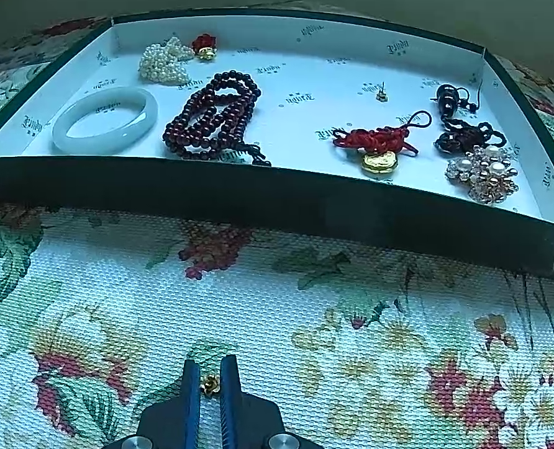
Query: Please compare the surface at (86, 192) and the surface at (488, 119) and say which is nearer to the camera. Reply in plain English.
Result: It looks like the surface at (86, 192) is nearer.
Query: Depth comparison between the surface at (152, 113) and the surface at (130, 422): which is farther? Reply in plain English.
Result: The surface at (152, 113) is the more distant one.
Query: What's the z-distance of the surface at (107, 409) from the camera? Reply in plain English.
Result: Somewhere near 0.111 meters.
